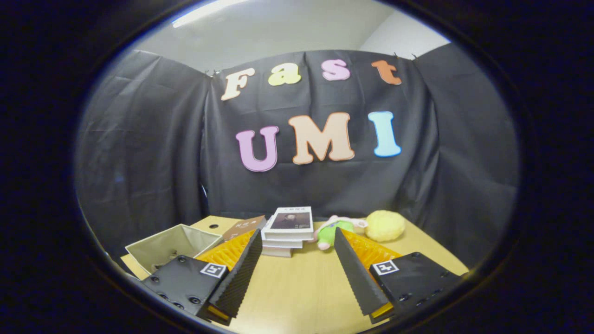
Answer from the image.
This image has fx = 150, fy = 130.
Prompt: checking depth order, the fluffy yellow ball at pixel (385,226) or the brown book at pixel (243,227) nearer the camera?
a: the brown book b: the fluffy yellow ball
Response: b

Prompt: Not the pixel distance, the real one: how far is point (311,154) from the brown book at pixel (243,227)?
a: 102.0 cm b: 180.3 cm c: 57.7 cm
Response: c

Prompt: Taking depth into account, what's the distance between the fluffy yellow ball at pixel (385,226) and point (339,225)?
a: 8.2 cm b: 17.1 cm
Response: b

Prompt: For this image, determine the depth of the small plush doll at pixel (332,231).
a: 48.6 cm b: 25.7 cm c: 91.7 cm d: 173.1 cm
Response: a

